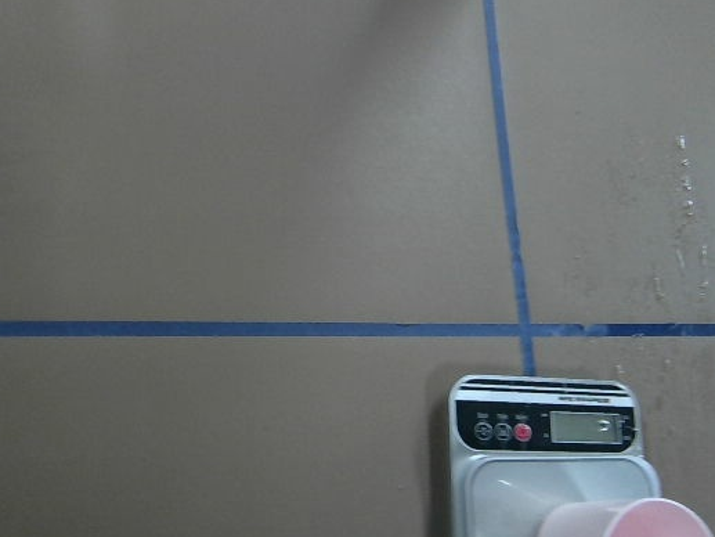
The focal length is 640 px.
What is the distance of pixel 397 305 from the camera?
1.550 feet

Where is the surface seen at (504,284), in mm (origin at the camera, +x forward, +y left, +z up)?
(500, -113, -12)

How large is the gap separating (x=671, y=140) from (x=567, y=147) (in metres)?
0.105

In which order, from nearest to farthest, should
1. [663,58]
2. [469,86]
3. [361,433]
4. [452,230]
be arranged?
[361,433] → [452,230] → [469,86] → [663,58]

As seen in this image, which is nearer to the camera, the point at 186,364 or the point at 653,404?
the point at 186,364

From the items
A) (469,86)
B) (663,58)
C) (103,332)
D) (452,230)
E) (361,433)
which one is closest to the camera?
(103,332)

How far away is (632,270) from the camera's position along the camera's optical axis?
0.534 meters

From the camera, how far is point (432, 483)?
0.447 metres

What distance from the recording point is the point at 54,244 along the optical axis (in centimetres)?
41.9

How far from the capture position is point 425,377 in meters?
0.465

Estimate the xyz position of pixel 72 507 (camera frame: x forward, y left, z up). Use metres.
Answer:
(0.385, 0.175, -0.147)

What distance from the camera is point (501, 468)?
0.433 meters

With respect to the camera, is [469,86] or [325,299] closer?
[325,299]

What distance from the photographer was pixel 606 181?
0.548m

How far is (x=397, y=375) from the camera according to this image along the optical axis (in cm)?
45.9

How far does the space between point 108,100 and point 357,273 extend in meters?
0.215

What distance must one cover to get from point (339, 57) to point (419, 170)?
0.110 meters

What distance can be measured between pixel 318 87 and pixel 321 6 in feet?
0.236

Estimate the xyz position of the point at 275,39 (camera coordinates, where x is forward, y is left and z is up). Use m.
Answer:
(0.499, 0.063, 0.177)

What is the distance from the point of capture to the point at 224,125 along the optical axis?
47.1 centimetres

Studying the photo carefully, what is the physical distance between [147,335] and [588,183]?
37.1 cm

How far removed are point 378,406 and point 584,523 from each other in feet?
0.486

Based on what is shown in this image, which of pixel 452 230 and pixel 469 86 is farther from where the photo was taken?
pixel 469 86
